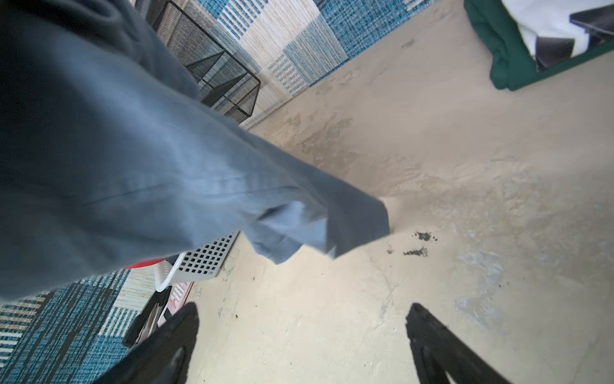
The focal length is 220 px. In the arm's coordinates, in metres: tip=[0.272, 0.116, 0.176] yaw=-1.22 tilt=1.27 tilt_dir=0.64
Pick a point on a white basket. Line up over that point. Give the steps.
White basket: at (197, 266)
Spot straight below the gripper: (429, 344)
Error right in the image: about -0.403 m
Error up in the image: about 0.159 m
Image right, in the arm's axes = (cos(yaw), sin(yaw)) = (cos(-1.22), sin(-1.22)) = (0.344, -0.939)
Image up, in the arm's axes = (-sin(yaw), cos(yaw)) = (0.939, 0.344)
Move = error right * image right + error up * image up = -0.403 * (0.344, -0.939) + 0.159 * (0.939, 0.344) = (0.011, 0.433) m
Goal = tip + move = (0.272, 0.116) + (0.011, 0.433) = (0.283, 0.549) m
Distance to move = sqrt(0.011^2 + 0.433^2) = 0.433 m
Lined up already (within 0.02 m)? 0.433 >= 0.02, so no
